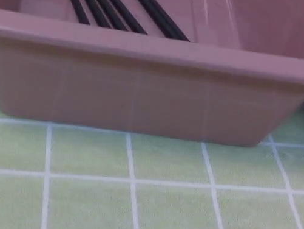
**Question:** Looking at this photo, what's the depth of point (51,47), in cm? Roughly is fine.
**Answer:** It's about 26 cm away.

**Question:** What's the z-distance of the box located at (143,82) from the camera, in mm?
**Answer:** About 282 mm from the camera.

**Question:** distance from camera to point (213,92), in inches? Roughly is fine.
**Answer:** Around 11 in.

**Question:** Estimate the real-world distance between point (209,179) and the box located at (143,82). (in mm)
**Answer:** roughly 76 mm

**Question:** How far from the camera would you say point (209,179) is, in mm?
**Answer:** 321 mm from the camera.

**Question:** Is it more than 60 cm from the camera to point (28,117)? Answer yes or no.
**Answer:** No

